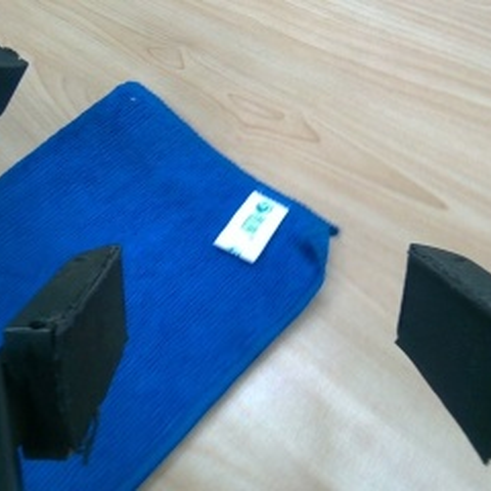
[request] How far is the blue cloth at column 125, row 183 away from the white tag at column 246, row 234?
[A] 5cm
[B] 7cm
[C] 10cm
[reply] B
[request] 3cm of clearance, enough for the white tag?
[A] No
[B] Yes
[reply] B
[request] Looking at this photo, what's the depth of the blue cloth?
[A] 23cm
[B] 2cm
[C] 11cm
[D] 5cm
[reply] A
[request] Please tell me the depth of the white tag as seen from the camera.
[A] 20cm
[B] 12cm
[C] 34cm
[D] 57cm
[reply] A
